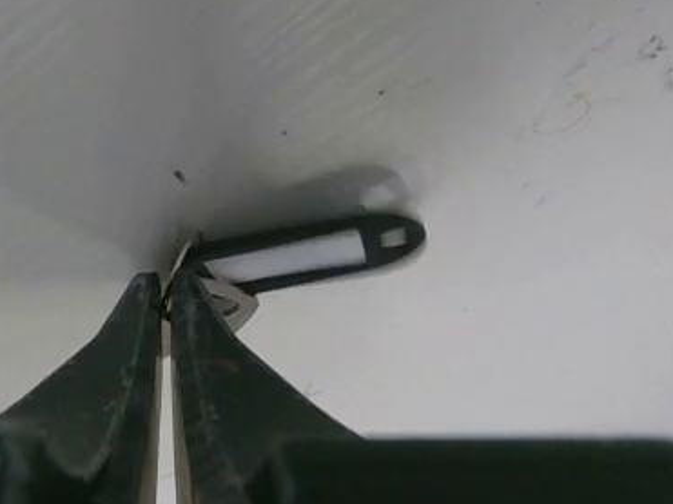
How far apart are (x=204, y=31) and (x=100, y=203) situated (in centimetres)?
3.9

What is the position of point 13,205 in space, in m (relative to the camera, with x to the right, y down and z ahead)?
(-0.058, -0.008, 0.132)

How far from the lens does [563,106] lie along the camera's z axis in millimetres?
155

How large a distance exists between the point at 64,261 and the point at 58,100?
0.04 metres

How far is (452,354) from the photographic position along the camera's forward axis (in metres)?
0.21

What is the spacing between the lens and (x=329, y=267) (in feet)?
0.53

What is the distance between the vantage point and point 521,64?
144 millimetres

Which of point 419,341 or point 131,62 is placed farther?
point 419,341

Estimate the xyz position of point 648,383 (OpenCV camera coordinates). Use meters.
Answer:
(0.086, 0.037, 0.248)

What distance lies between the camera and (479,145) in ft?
0.51

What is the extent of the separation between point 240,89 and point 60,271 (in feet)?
0.17

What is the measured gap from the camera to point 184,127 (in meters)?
0.13

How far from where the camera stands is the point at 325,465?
34 mm

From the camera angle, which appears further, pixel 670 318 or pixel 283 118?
pixel 670 318

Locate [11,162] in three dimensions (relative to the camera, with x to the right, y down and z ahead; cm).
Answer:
(-5.5, -1.5, 12.6)

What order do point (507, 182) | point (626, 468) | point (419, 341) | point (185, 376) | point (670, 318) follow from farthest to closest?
point (670, 318) → point (419, 341) → point (507, 182) → point (185, 376) → point (626, 468)

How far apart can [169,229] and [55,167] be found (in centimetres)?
2.7

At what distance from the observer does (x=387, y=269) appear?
0.17 m

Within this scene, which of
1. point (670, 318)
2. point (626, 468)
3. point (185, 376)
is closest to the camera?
point (626, 468)

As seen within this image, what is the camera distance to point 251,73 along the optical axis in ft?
0.42

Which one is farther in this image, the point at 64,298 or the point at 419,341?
the point at 419,341

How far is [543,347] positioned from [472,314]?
0.03 m

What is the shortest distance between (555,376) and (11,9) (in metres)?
0.18
